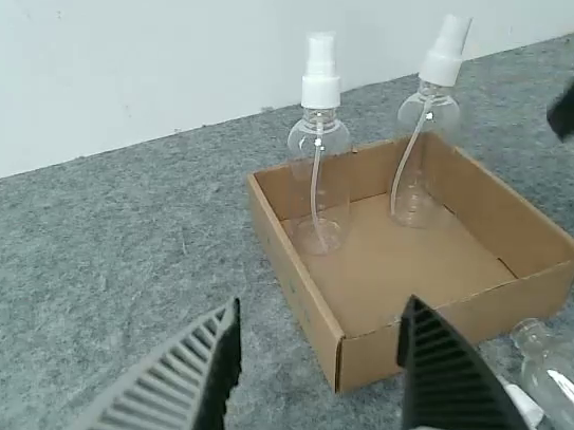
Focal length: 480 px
From the lens, the box at [504, 311] is about 26.3 cm away.
Of point [465, 129] and point [309, 129], the shallower in depth is point [309, 129].
The Euclidean distance from point [151, 262] to the box at [504, 311] measures 22.5 cm.
Of point [151, 262] and point [0, 415], the more distant from the viewpoint is point [151, 262].
